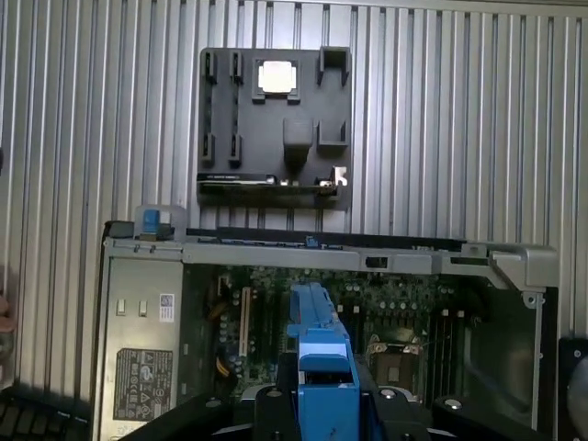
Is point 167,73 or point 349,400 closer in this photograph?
point 349,400

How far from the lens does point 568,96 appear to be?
0.502 m

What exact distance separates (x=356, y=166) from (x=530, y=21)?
0.325 metres

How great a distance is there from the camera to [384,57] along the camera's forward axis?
49.7cm

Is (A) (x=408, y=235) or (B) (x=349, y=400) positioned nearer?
(B) (x=349, y=400)

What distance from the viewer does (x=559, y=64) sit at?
0.504 meters

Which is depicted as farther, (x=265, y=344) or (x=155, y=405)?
(x=265, y=344)

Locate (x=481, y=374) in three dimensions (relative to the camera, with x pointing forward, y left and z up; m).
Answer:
(0.440, -0.232, -0.184)

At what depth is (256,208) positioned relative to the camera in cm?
48.7

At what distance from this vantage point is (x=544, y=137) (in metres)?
0.498

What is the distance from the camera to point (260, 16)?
494 millimetres

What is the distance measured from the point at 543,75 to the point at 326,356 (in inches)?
22.65

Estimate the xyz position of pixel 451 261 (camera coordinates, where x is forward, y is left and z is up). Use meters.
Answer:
(0.343, -0.150, -0.035)

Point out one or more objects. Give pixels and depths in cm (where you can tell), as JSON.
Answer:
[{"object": "dark plate", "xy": [277, 129]}, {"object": "tray", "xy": [277, 77], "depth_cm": 47.4}]

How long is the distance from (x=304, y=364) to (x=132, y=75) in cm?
50.0

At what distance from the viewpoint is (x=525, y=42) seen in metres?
0.505

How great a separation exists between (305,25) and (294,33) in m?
0.019

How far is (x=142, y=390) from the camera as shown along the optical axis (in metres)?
0.323
